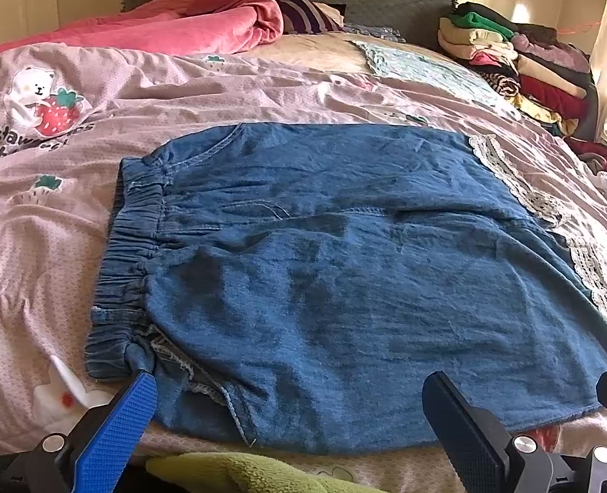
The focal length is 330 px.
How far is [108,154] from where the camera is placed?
31.7cm

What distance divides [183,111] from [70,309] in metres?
0.306

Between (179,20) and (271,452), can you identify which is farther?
(179,20)

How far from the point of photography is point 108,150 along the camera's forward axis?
1.047 ft

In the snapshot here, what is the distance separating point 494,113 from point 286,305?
0.735m

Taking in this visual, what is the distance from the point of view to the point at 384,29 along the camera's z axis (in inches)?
63.86

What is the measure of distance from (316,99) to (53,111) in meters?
0.399

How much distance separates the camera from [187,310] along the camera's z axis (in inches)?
6.87

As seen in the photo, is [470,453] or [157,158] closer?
[470,453]

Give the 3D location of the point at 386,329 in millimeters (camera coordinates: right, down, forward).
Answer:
(52, 51, 196)

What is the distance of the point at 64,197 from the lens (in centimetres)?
25.9

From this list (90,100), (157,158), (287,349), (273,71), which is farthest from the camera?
(273,71)

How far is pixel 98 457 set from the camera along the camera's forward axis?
0.058m

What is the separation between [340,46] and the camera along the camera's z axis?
1.091 metres

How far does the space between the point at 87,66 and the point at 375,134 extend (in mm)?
457

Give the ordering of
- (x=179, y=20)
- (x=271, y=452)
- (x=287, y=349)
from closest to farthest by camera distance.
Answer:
(x=271, y=452) → (x=287, y=349) → (x=179, y=20)

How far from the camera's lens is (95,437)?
6.0 cm

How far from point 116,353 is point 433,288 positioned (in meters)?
0.210

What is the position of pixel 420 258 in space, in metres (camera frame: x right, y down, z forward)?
(0.089, 0.008, 0.240)

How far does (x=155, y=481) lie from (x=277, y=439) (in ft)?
0.258

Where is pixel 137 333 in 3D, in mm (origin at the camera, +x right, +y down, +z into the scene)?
(-94, 47, 164)

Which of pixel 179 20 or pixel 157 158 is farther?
pixel 179 20

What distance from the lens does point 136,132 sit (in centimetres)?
34.0
